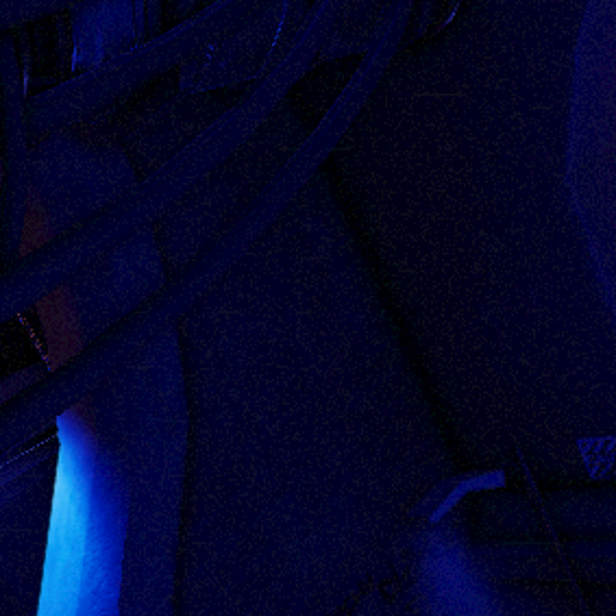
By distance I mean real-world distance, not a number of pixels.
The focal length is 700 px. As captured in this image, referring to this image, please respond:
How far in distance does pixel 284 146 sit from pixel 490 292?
318cm

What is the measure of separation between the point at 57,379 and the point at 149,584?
12.2 feet

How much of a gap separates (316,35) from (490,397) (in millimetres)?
5937

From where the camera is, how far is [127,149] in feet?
25.2

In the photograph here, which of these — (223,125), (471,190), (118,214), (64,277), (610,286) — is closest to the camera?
(64,277)

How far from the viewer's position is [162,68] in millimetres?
4456

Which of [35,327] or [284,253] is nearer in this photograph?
[284,253]

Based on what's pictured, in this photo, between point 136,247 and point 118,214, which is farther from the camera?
point 136,247

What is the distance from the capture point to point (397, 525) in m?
8.91

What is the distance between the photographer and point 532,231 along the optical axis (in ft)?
26.5

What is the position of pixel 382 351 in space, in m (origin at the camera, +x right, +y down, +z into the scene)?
(1.03, 0.65, 9.51)

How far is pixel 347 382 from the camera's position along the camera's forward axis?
8.94m

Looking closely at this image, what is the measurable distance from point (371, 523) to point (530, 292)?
3.48 meters

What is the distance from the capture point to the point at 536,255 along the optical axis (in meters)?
8.13

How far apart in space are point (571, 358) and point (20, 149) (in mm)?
6686

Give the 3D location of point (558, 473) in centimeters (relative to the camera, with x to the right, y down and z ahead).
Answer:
(339, 226, 899)

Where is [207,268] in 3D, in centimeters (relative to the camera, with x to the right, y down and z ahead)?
(-54, -19, 395)

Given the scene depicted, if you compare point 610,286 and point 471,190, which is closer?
point 610,286

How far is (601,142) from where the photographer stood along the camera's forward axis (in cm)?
826

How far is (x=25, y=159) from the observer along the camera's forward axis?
3.63 meters

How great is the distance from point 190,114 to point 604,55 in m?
4.53

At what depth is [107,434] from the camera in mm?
6608

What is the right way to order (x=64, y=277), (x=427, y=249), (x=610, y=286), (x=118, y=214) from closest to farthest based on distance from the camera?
(x=64, y=277) → (x=118, y=214) → (x=610, y=286) → (x=427, y=249)
